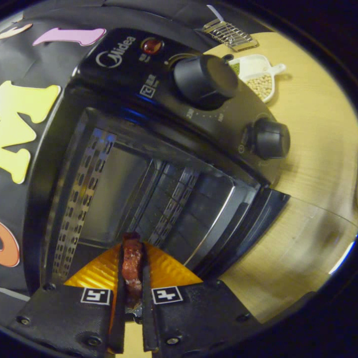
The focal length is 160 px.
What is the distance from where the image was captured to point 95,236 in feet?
1.003

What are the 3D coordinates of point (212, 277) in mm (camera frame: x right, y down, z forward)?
(47, 119, 140)

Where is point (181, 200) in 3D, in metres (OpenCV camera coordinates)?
(0.004, 0.032, 0.212)

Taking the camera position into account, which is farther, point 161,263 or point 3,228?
point 3,228

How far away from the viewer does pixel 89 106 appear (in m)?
0.061

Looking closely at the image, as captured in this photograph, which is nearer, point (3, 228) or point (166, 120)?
point (166, 120)

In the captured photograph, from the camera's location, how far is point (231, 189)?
15.6cm

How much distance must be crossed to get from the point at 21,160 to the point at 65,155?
1.582 ft

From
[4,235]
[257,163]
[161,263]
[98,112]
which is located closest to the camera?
[98,112]

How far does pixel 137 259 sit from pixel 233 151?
4.19 inches

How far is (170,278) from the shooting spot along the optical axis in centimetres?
7.8

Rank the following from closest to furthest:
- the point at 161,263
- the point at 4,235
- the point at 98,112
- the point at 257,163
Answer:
the point at 98,112, the point at 161,263, the point at 257,163, the point at 4,235

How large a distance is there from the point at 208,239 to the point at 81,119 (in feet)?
0.529

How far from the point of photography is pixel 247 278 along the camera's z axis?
0.130 metres

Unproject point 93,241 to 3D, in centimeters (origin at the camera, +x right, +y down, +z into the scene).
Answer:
(-18.6, 16.9, 30.1)

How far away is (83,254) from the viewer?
0.822ft

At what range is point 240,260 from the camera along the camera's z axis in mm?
151

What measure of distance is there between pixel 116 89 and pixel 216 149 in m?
0.071

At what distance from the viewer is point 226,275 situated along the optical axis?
15.2cm

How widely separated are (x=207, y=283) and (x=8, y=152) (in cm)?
60.3

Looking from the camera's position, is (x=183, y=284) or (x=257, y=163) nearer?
(x=183, y=284)

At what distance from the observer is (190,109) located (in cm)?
7.7

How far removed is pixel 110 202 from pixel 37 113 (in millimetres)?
403
